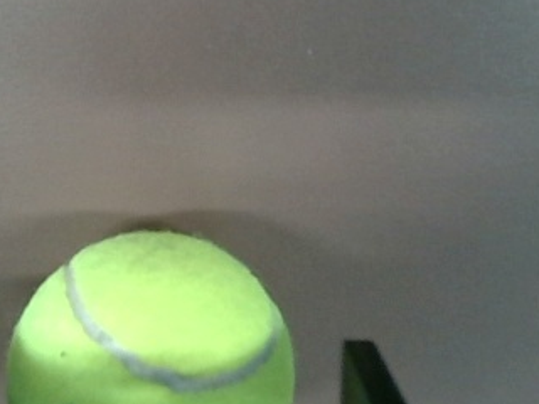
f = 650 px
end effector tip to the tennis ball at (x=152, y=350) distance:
40mm
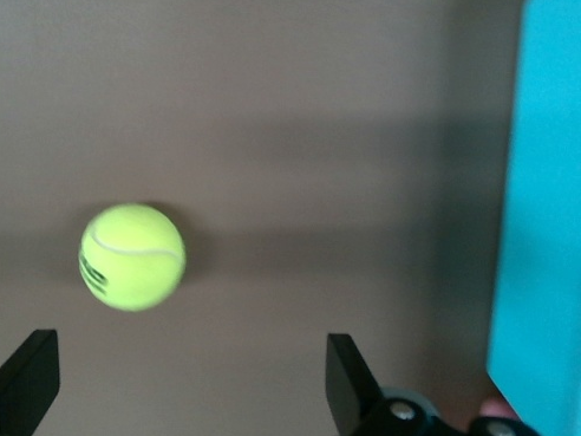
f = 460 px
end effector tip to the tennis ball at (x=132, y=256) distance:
133mm
